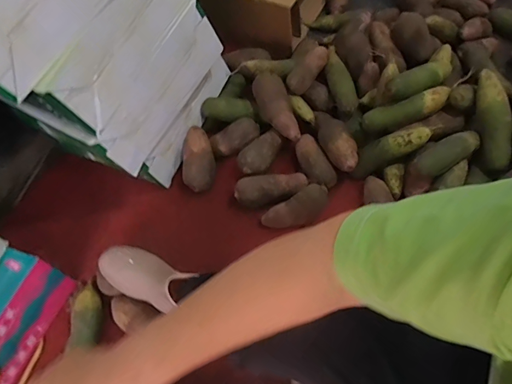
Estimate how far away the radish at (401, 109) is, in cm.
89.9
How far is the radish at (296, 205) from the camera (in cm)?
90.0
